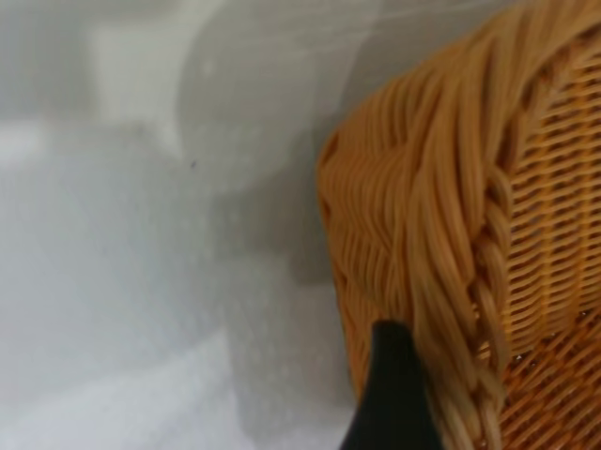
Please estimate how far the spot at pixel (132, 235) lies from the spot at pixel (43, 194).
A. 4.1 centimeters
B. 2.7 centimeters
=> B
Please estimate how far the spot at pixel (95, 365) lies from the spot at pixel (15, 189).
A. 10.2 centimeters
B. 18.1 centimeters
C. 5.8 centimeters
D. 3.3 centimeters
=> C
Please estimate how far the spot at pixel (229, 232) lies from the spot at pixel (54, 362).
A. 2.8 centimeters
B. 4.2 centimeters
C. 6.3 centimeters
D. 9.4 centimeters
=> C
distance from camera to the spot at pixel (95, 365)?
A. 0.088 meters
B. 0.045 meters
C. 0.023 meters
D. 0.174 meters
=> D
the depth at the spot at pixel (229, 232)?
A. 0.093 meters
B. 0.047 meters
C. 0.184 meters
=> C
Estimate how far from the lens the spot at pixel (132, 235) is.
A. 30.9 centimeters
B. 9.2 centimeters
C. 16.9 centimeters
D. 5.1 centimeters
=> C
